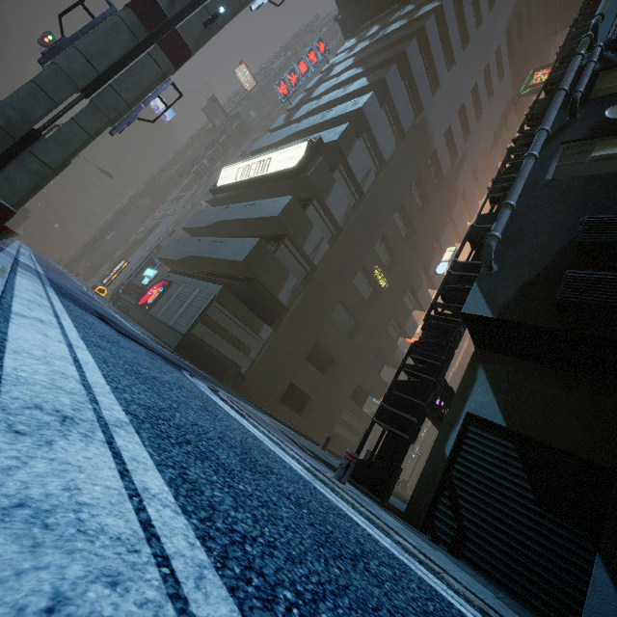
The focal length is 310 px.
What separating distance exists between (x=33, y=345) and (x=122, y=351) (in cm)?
253

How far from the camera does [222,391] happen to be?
9.15 metres

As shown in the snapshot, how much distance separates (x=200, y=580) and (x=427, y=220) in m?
27.5

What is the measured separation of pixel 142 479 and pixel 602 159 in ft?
32.4

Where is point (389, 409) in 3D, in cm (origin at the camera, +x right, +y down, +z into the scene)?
(197, 244, 748)

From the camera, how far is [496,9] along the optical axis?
27000 millimetres

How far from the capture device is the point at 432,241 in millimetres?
26406

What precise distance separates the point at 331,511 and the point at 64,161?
43.3ft

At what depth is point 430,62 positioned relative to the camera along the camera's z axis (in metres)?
22.3

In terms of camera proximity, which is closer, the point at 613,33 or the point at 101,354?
the point at 101,354

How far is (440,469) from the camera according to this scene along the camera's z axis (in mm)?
6219

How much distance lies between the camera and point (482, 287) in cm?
639

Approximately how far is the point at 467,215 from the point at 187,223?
26.4 meters

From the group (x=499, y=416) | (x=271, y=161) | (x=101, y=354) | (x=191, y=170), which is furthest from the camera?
(x=191, y=170)

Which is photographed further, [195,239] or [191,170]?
[191,170]

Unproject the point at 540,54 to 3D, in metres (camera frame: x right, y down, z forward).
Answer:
(27.31, -29.93, 36.34)

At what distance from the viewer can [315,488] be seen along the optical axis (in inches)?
151

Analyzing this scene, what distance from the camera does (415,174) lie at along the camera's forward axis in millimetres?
23016

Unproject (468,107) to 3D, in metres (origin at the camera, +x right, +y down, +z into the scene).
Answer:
(13.77, -17.35, 26.62)

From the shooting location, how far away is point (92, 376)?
97.3 inches

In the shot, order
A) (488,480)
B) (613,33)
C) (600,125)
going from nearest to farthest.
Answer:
(488,480) < (600,125) < (613,33)

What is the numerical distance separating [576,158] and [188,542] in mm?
10032

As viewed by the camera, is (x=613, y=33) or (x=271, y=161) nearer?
(x=613, y=33)
